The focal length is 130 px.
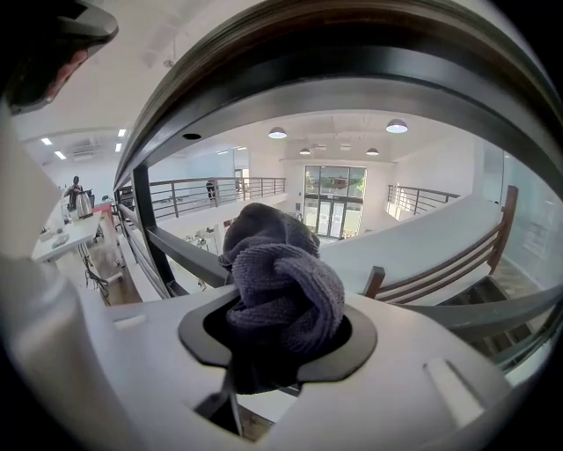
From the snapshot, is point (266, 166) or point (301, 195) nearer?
point (266, 166)

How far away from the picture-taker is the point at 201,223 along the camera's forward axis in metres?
2.492

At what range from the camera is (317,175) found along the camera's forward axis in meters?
5.640

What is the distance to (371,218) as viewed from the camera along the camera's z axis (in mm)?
4971

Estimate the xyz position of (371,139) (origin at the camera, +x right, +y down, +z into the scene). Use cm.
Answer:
(338.1, -300.0, 381.9)

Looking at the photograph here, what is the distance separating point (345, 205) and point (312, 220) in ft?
5.549

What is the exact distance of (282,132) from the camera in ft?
8.087

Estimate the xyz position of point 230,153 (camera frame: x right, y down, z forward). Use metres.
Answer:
(-1.667, -2.303, 4.075)

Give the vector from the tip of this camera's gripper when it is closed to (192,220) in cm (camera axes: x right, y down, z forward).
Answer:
(-172.2, -6.3, 222.5)

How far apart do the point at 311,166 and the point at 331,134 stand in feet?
5.629

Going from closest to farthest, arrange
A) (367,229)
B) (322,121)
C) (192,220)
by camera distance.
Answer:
(192,220)
(322,121)
(367,229)

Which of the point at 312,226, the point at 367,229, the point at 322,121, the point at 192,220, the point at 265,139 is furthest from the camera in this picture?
the point at 312,226

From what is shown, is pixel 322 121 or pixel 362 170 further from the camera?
pixel 362 170

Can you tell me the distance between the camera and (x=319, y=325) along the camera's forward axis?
0.316 ft

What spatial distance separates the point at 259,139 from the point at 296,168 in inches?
90.90

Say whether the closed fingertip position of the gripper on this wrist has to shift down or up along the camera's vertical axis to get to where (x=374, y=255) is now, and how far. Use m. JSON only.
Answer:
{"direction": "down", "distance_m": 0.268}

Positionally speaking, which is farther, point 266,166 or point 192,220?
point 266,166

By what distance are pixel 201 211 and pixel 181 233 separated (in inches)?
24.65

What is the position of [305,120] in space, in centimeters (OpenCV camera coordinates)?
(81.8, -318.1, 353.0)

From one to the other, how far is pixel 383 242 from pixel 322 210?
16.943 feet

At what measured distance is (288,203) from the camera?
6397 mm

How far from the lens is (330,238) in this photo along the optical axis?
20.379ft

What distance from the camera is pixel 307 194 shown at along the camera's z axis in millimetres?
6070

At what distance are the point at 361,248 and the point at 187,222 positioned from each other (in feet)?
9.188

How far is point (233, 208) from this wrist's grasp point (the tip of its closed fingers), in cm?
340.7

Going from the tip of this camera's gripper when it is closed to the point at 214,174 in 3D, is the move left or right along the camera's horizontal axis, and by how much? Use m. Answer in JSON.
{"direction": "left", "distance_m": 2.450}

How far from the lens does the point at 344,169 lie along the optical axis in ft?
16.584
